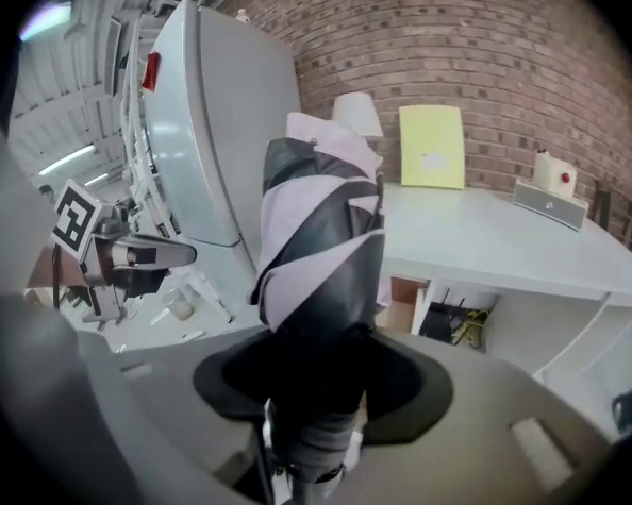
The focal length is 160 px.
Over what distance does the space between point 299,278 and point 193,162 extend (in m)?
0.482

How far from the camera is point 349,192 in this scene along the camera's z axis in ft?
0.228

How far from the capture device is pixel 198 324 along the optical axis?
1114 mm

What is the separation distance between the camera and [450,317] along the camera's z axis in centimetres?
72.0

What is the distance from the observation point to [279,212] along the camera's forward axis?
0.071 meters

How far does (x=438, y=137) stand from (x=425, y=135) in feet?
0.167

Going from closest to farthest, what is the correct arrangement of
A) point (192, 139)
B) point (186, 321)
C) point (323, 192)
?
point (323, 192) < point (192, 139) < point (186, 321)

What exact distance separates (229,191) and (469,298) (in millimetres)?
1161

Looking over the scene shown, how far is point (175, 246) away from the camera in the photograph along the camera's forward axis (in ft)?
0.597

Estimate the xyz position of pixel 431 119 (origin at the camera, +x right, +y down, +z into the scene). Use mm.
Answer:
(412, -478, 391)

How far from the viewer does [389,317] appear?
37.9 centimetres

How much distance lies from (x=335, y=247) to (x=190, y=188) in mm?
545

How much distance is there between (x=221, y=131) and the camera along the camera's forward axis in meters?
0.344

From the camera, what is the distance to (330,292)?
0.210ft

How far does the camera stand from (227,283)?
2.145 ft

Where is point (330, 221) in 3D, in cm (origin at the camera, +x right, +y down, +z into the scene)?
(0.6, -1.3, 6.6)

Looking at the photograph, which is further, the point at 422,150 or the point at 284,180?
the point at 422,150

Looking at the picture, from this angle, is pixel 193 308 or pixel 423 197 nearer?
pixel 423 197

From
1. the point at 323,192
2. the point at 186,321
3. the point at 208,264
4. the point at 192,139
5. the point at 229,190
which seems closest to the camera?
the point at 323,192

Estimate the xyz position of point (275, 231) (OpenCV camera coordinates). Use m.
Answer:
(-0.019, -0.010, 0.072)

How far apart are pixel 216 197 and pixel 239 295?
431mm

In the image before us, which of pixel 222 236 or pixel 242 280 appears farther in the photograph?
pixel 242 280

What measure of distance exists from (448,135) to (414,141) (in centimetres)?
12.9
